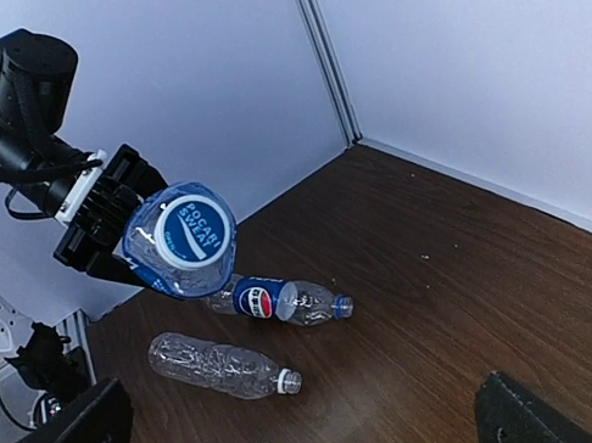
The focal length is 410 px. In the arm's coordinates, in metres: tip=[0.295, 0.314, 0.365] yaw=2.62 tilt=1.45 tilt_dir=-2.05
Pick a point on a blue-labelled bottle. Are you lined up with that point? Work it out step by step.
Blue-labelled bottle: at (179, 235)
Going straight down, the gripper lands: below the picture
Offset right in the picture: about -0.066 m
Offset up in the picture: about 0.104 m
Picture right, in the arm's axes = (cos(yaw), sin(yaw)) = (cos(2.62), sin(2.62)) = (-0.867, 0.498)
Picture up, in the arm's axes = (-sin(yaw), cos(yaw)) = (-0.498, -0.867)
Move = offset right * picture right + offset up * picture up = -0.066 * (-0.867, 0.498) + 0.104 * (-0.498, -0.867) = (0.005, -0.123) m
Goal = tip + move = (0.295, 0.314) + (0.005, -0.123) = (0.300, 0.191) m
Distance to move = sqrt(0.005^2 + (-0.123)^2) = 0.123 m
Lined up (within 0.02 m)? 0.123 >= 0.02, so no
